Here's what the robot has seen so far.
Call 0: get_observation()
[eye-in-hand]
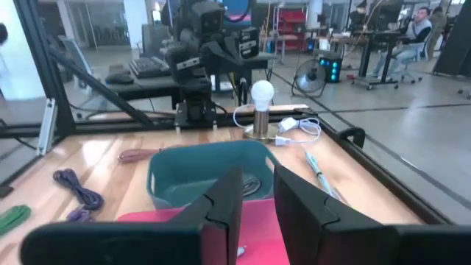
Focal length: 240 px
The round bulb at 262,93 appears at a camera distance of 0.6 metres.
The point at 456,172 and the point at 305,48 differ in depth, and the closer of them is the point at 456,172.
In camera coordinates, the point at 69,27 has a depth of 3.8 metres.
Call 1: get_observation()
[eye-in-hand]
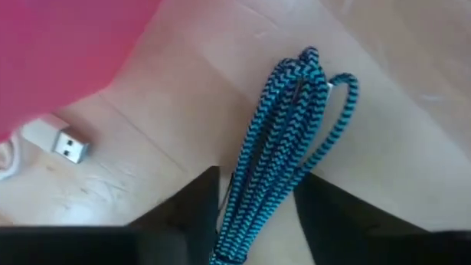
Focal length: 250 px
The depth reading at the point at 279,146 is 0.1 metres.
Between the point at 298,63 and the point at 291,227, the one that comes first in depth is the point at 298,63.
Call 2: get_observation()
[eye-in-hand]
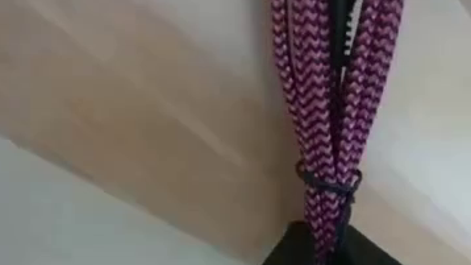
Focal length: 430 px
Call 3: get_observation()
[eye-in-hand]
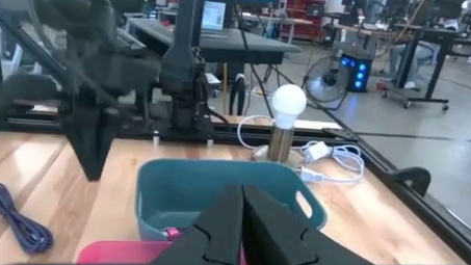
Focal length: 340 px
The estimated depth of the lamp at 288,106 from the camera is 0.6 metres.
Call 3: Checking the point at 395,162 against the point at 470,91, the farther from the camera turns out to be the point at 470,91.
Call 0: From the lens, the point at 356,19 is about 3.9 metres away.
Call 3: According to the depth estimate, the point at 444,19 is 3.8 metres from the camera.
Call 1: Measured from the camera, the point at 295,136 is 0.1 metres away.
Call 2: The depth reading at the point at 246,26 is 0.1 metres.
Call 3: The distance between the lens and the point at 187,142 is 0.7 metres.
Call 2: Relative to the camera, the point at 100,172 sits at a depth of 0.1 metres.
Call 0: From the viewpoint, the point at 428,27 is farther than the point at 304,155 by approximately 3.1 metres.
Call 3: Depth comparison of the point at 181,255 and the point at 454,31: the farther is the point at 454,31.
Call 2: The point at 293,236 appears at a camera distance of 0.1 metres.
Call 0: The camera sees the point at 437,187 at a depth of 1.7 metres.
